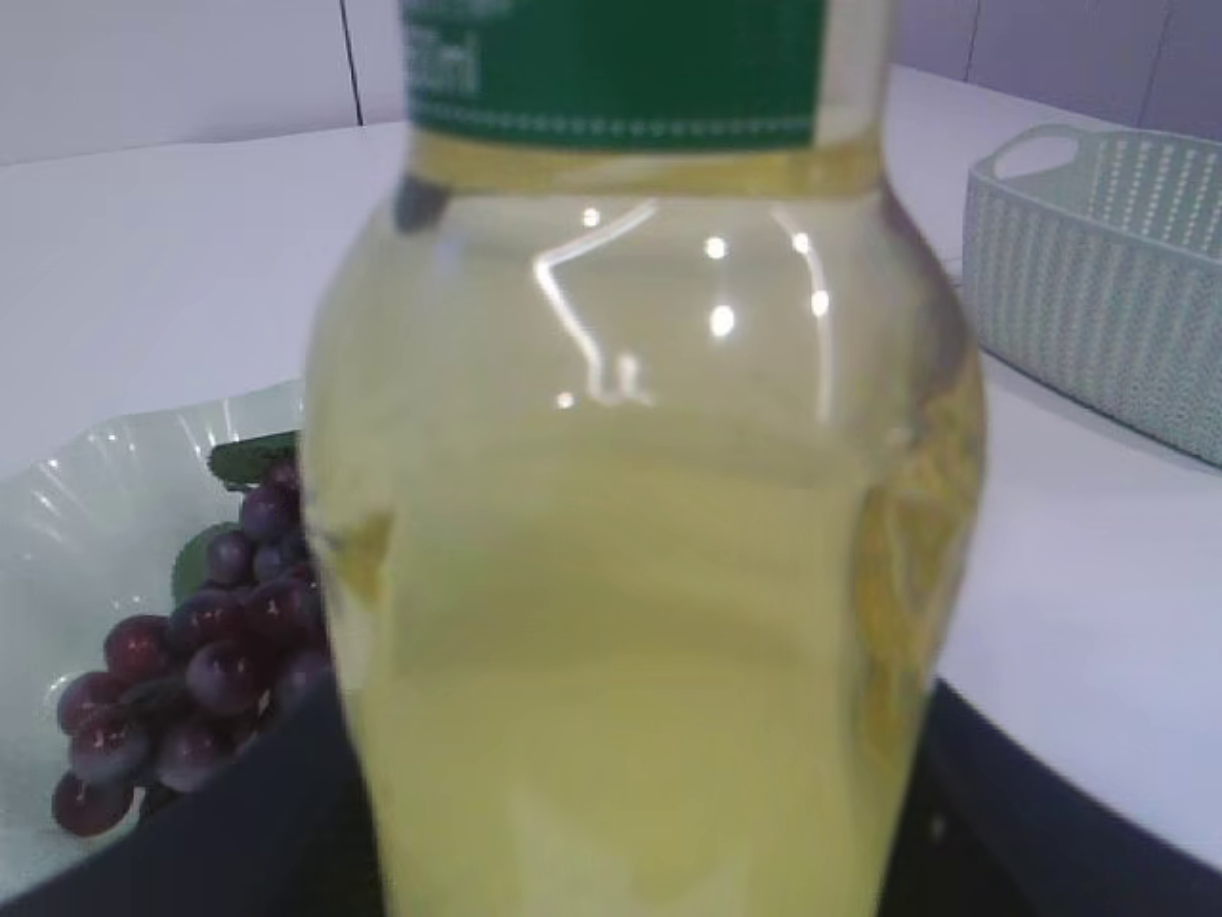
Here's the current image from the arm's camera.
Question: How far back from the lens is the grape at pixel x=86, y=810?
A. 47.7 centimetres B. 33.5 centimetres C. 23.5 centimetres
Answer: C

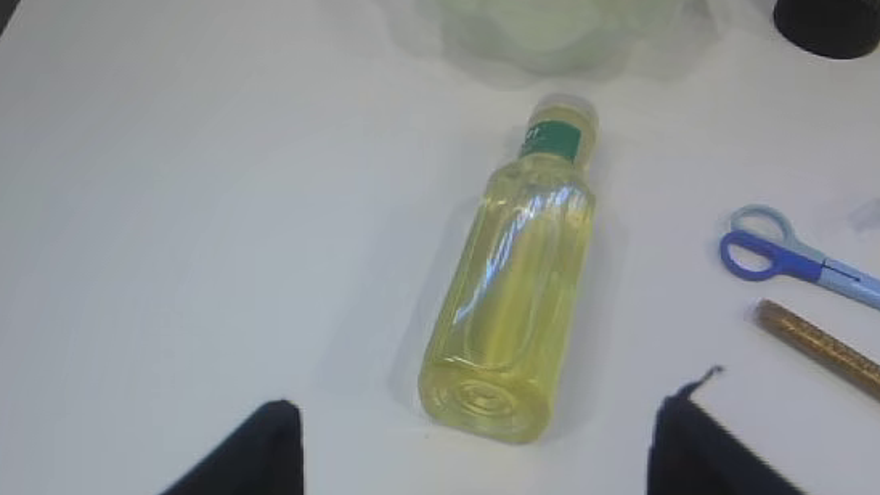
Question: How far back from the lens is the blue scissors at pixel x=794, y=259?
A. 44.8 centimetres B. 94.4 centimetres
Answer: A

